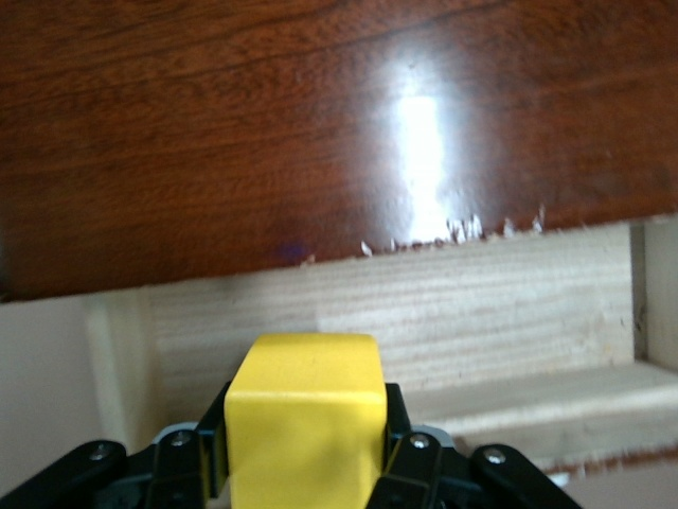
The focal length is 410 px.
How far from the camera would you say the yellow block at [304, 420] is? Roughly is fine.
12 cm
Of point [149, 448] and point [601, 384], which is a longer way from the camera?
point [601, 384]
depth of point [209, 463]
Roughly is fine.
12 cm
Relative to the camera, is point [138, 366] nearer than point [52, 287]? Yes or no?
no
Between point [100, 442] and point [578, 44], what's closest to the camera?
point [100, 442]
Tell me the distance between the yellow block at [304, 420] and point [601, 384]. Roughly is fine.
19 cm
